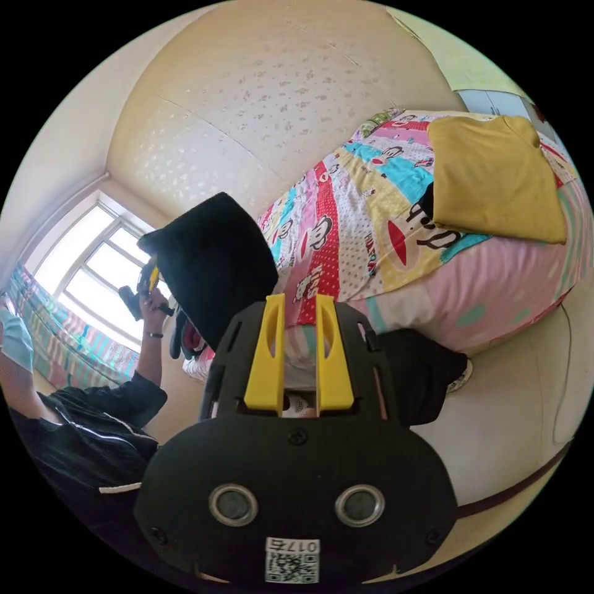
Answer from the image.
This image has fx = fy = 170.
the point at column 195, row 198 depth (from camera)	181.9 centimeters.
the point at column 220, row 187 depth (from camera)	172.6 centimeters.
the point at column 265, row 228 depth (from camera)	147.0 centimeters.
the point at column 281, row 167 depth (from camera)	156.0 centimeters.
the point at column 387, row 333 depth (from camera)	31.7 centimeters.
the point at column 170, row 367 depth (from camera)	150.0 centimeters.
